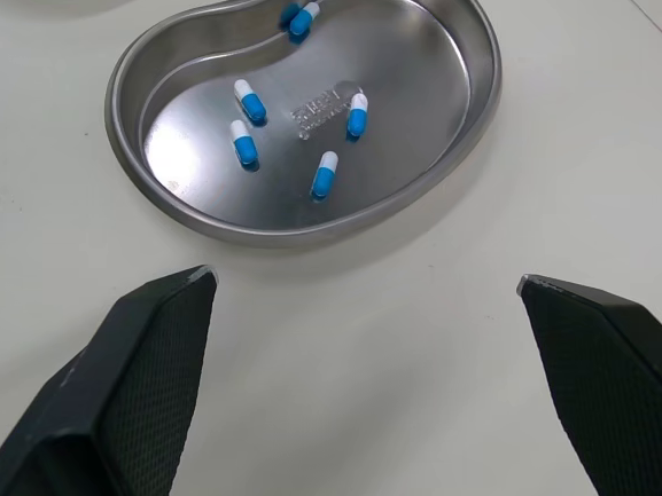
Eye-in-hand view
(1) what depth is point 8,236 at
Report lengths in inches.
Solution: 6.7
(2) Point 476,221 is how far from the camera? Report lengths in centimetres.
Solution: 19.7
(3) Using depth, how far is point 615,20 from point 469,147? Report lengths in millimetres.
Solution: 169
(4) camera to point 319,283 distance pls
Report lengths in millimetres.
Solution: 177
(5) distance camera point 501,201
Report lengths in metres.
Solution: 0.203
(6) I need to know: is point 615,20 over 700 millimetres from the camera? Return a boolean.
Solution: False
